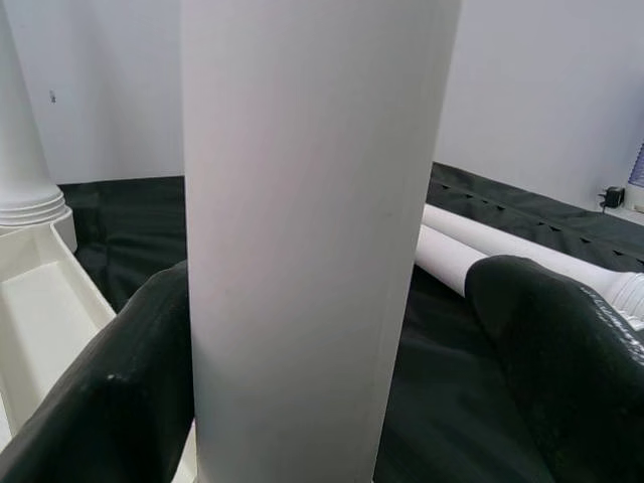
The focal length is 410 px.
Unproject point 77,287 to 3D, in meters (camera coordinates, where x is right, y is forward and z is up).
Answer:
(-0.159, 0.261, -0.034)

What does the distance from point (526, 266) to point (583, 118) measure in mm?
981

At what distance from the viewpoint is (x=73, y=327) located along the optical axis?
0.23 metres

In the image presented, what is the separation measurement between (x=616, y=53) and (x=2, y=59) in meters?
1.02

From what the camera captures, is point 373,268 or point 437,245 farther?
point 437,245

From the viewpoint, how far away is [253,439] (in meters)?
0.07

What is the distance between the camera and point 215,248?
61 millimetres

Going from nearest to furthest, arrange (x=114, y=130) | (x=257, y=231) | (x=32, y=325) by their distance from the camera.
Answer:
(x=257, y=231)
(x=32, y=325)
(x=114, y=130)

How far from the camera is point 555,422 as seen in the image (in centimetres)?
6.4

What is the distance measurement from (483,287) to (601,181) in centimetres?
110.3

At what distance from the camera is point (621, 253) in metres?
0.40

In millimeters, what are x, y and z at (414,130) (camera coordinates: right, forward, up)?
(12, 53, 14)

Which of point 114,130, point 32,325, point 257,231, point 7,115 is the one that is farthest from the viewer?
point 114,130

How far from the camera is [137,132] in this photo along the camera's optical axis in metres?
0.53

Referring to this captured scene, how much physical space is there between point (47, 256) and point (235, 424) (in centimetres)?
31.5

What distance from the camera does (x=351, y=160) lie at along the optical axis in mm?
52

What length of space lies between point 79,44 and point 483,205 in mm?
518

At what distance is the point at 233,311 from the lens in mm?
61

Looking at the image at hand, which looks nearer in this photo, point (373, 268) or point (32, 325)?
point (373, 268)

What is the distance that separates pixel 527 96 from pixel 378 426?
874 millimetres

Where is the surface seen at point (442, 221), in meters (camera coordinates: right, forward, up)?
(0.107, 0.362, 0.012)

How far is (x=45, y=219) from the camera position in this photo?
0.34m

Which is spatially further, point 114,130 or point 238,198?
point 114,130
